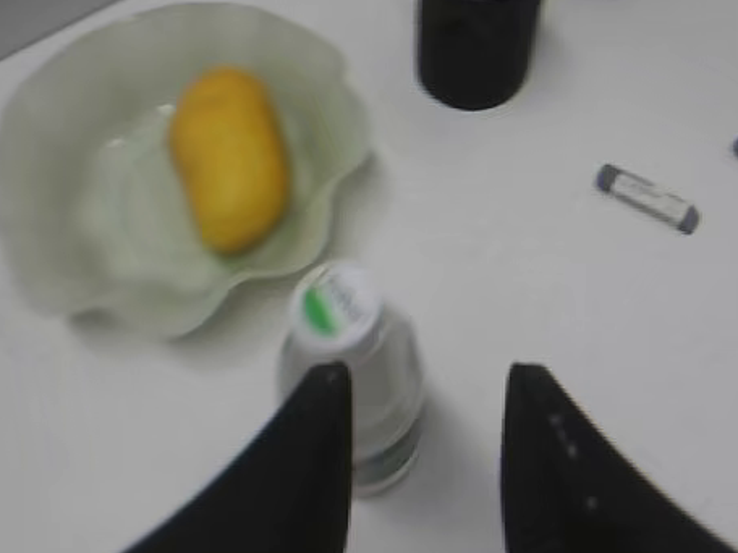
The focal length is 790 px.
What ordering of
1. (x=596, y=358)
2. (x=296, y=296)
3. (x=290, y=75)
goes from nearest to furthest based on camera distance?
(x=296, y=296)
(x=596, y=358)
(x=290, y=75)

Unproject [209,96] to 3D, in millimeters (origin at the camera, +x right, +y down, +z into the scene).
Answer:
(-91, -103, 454)

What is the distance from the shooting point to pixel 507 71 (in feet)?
1.573

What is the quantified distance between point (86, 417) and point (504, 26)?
1.014ft

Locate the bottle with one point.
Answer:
(353, 366)

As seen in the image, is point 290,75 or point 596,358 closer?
point 596,358

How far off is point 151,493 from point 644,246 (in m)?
0.296

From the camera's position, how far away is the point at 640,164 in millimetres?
478

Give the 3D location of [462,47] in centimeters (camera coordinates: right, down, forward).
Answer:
(5.5, -13.5, 45.9)

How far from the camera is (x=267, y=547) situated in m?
0.075

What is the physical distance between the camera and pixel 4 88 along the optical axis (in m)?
0.533

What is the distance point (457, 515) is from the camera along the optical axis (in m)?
0.397

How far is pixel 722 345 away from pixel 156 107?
36.6cm

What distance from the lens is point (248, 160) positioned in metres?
0.439

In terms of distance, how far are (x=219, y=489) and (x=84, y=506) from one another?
357mm

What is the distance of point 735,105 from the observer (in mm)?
493

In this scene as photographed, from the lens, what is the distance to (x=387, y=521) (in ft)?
1.304

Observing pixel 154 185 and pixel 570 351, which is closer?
pixel 570 351
